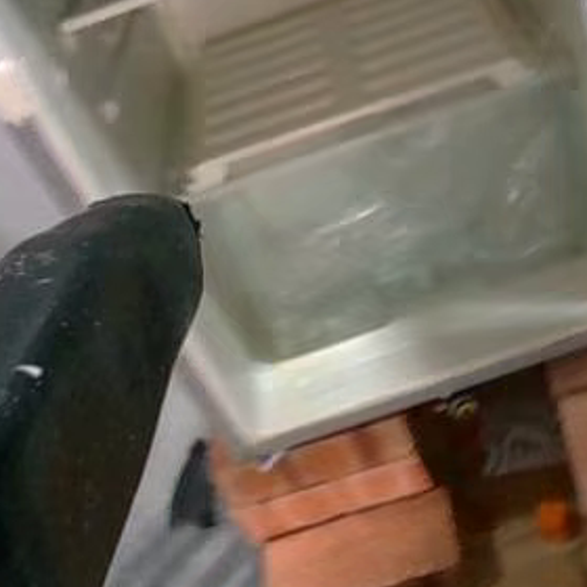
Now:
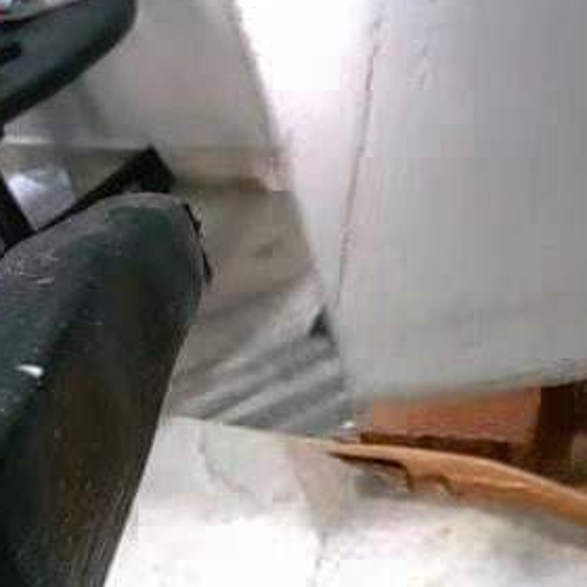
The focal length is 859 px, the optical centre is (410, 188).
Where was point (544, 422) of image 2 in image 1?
[462, 526]
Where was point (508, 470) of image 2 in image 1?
out of view
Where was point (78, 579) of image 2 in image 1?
on the gripper
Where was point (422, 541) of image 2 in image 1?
out of view
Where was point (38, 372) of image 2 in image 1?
on the gripper
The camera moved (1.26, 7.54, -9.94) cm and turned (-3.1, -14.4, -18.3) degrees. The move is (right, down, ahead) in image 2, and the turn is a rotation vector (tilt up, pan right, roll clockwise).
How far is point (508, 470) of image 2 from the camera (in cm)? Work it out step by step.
Same point in image 1: out of view, so can't triangulate
Depth by eye ≈ 91.6 cm
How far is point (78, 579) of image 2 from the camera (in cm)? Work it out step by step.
Same point in image 1: it moves with the camera, so can't triangulate
Depth by eye ≈ 7.4 cm
